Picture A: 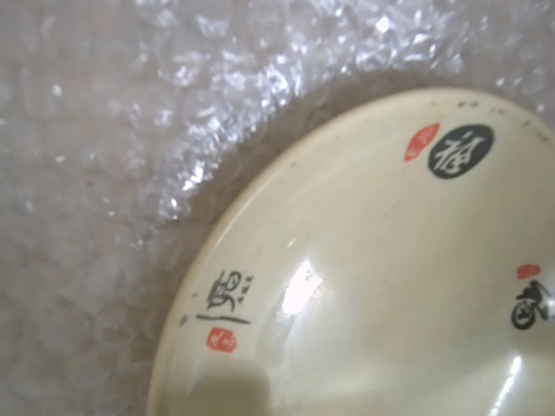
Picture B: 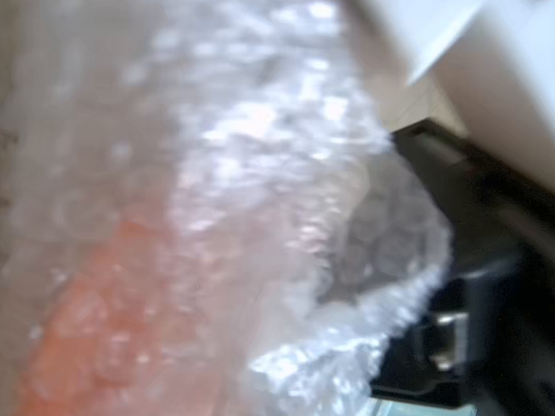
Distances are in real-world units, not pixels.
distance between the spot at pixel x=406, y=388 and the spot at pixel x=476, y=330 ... 0.028 m
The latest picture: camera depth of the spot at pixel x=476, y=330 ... 0.101 m
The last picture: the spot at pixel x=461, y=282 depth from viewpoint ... 0.090 m
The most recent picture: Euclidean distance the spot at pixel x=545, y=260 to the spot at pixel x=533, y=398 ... 0.042 m
